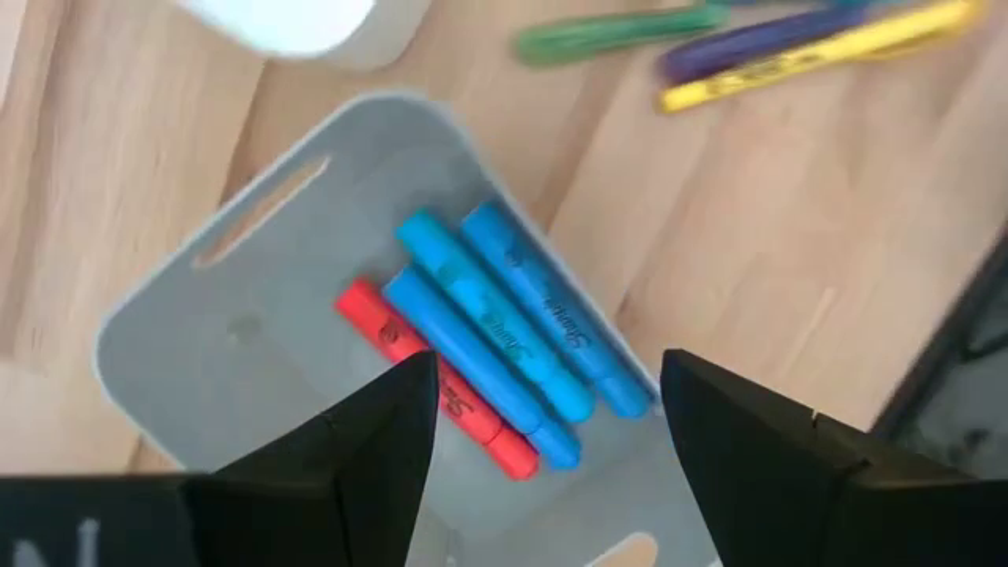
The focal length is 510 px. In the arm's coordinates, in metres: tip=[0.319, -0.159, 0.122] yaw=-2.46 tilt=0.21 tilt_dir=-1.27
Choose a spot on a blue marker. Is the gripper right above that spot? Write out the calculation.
Blue marker: pixel (415, 296)
Where the gripper would land: (513, 293)
Gap right in the image ≈ -0.042 m
Gap up in the image ≈ -0.001 m
Image right, in the arm's axes = (cos(yaw), sin(yaw)) = (cos(-2.46), sin(-2.46)) = (-0.777, -0.630)
Image up, in the arm's axes = (-sin(yaw), cos(yaw)) = (0.630, -0.777)
Move = gap right × image right + gap up × image up = -0.042 × (-0.777, -0.630) + (-0.001) × (0.630, -0.777) = (0.032, 0.027) m
Goal = tip + move = (0.319, -0.159) + (0.032, 0.027) = (0.351, -0.132) m
Length of the move = √(0.032² + 0.027²) = 0.042 m
Lined up (within 0.02 m)? 0.042 ≥ 0.02, so no
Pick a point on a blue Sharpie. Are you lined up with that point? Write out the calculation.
Blue Sharpie: pixel (498, 238)
Where the gripper would land: (513, 293)
Gap right in the image ≈ -0.006 m
Gap up in the image ≈ 0.024 m
Image right, in the arm's axes = (cos(yaw), sin(yaw)) = (cos(-2.46), sin(-2.46)) = (-0.777, -0.630)
Image up, in the arm's axes = (-sin(yaw), cos(yaw)) = (0.630, -0.777)
Move = gap right × image right + gap up × image up = -0.006 × (-0.777, -0.630) + 0.024 × (0.630, -0.777) = (0.020, -0.015) m
Goal = tip + move = (0.319, -0.159) + (0.020, -0.015) = (0.339, -0.174) m
Length of the move = √(0.020² + (-0.015)²) = 0.025 m
Lined up (within 0.02 m)? 0.025 ≥ 0.02, so no
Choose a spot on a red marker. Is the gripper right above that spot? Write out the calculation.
Red marker: pixel (363, 306)
Where the gripper would land: (513, 293)
Gap right in the image ≈ -0.065 m
Gap up in the image ≈ -0.005 m
Image right, in the arm's axes = (cos(yaw), sin(yaw)) = (cos(-2.46), sin(-2.46)) = (-0.777, -0.630)
Image up, in the arm's axes = (-sin(yaw), cos(yaw)) = (0.630, -0.777)
Move = gap right × image right + gap up × image up = -0.065 × (-0.777, -0.630) + (-0.005) × (0.630, -0.777) = (0.047, 0.045) m
Goal = tip + move = (0.319, -0.159) + (0.047, 0.045) = (0.366, -0.114) m
Length of the move = √(0.047² + 0.045²) = 0.065 m
Lined up (within 0.02 m)? 0.065 ≥ 0.02, so no
